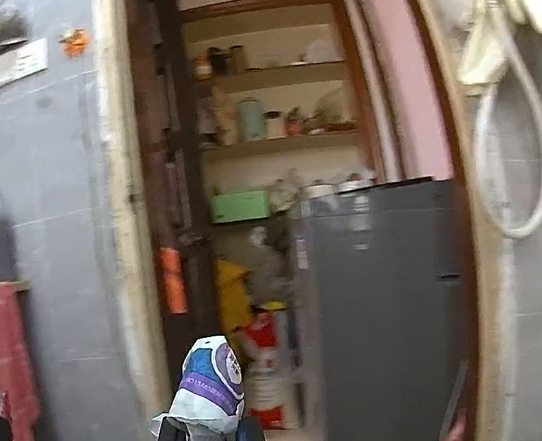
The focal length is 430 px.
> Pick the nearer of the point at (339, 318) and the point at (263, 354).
point at (339, 318)
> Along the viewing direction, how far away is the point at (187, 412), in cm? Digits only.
10.3
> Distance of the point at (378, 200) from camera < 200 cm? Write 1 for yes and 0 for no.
1
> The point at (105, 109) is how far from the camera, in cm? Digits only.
79.4
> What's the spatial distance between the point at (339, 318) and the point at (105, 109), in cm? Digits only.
76.7
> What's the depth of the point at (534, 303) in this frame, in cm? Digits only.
71.7
